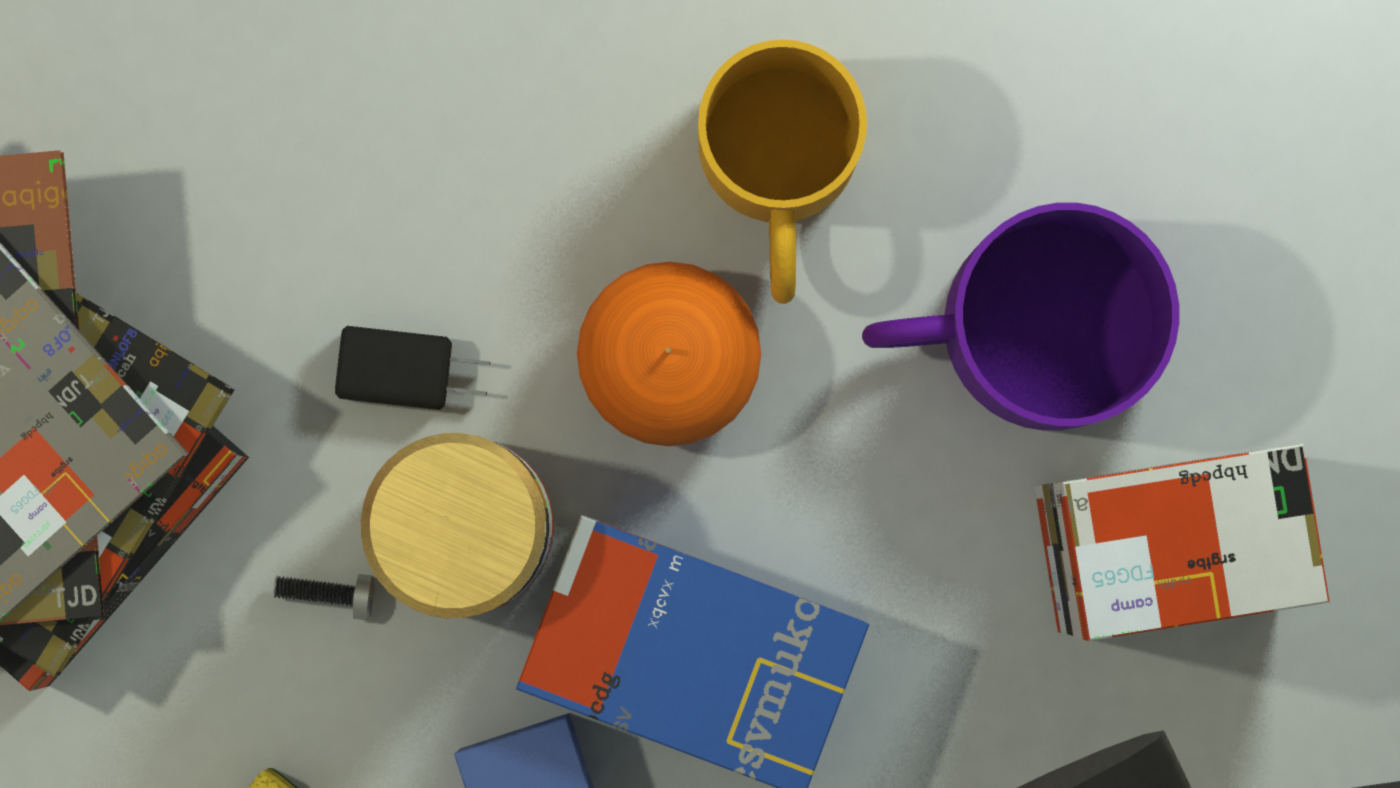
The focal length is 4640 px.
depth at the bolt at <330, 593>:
1.94 m
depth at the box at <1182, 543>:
1.80 m
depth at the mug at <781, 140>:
1.96 m
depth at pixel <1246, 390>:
1.96 m
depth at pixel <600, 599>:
1.89 m
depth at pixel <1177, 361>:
1.96 m
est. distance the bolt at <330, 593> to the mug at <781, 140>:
0.27 m
